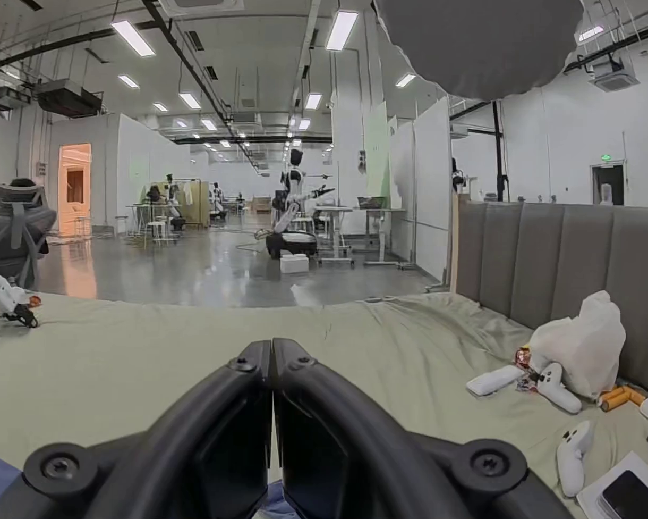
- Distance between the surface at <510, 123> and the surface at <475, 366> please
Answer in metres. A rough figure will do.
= 7.6
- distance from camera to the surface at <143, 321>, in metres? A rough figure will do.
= 0.8
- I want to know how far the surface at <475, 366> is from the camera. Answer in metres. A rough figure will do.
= 0.6
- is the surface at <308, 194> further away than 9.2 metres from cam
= no
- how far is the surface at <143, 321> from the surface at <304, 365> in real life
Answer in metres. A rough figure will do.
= 0.9
